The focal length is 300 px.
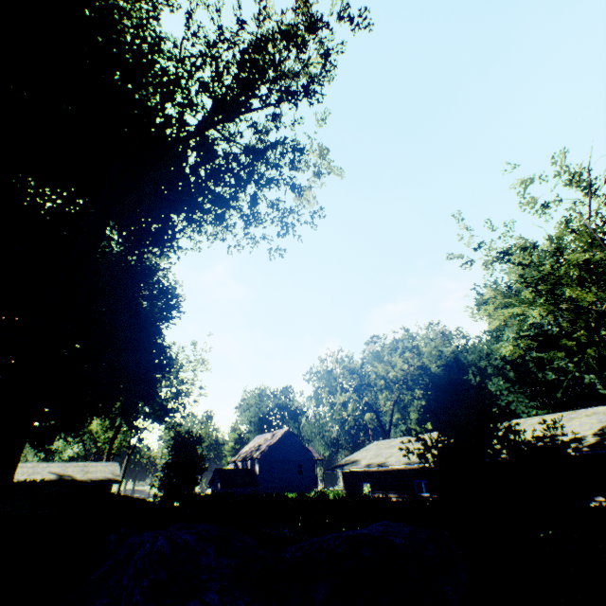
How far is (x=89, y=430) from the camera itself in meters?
67.0

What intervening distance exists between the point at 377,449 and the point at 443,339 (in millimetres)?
49001

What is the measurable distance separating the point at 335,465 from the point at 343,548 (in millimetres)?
22981

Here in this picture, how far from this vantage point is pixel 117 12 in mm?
14930

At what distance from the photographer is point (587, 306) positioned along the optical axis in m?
27.0

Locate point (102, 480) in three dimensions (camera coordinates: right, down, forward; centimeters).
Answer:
(-2081, 1845, 3148)

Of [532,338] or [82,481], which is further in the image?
[532,338]

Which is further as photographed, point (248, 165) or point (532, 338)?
point (532, 338)

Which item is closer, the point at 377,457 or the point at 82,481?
the point at 377,457

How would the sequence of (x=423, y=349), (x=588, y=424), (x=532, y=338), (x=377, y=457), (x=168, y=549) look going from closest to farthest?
(x=168, y=549) < (x=588, y=424) < (x=377, y=457) < (x=423, y=349) < (x=532, y=338)

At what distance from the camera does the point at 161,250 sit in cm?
2083

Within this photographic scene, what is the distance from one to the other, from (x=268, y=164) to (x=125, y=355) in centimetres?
1720

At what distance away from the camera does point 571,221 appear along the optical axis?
2122cm

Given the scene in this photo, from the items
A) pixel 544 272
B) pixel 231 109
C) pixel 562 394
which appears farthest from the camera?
pixel 562 394

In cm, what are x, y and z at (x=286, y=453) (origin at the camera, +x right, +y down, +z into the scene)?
(-265, 2401, 4847)

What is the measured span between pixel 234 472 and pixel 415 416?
1536 inches

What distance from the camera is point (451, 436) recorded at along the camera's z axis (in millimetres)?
6344

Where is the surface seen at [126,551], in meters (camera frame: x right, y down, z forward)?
(-2.43, 3.42, 4.17)

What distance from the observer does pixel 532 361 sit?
1886 inches

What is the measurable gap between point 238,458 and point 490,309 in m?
44.9

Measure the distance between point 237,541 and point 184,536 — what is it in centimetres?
113

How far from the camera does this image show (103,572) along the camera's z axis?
3926mm

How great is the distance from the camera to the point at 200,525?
5371 millimetres
